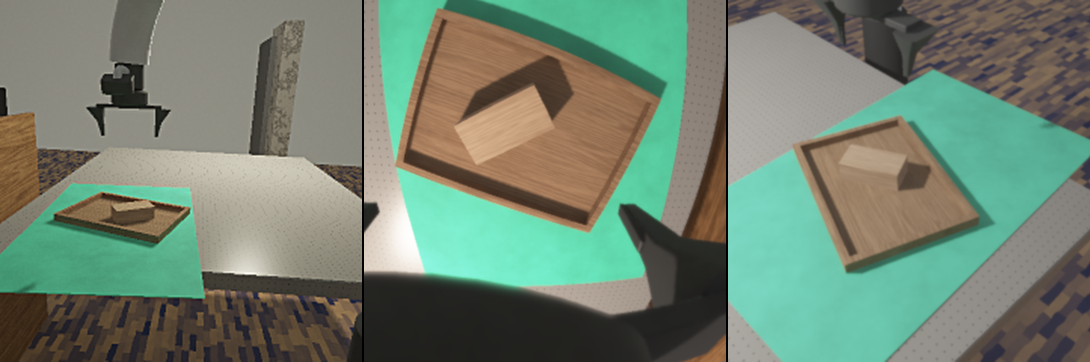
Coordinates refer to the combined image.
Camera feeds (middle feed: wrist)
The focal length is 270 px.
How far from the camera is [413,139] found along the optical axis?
0.232 metres

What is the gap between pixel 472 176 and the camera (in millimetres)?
254

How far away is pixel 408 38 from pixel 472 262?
0.259m

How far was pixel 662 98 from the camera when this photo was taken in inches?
9.25

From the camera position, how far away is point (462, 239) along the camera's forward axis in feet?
0.957

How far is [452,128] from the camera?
0.231 meters

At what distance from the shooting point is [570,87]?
222mm

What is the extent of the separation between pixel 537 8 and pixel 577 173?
0.523 feet

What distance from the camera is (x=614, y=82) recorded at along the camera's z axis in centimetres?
21.2

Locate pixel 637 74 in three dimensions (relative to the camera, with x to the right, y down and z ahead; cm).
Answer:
(8.8, -9.7, 22.3)

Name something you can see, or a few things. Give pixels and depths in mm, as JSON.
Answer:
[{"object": "block", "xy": [503, 124], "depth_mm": 208}, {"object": "tray", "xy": [544, 165], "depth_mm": 254}]

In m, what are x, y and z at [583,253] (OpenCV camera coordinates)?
(0.047, 0.088, 0.313)

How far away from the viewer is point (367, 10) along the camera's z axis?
173mm
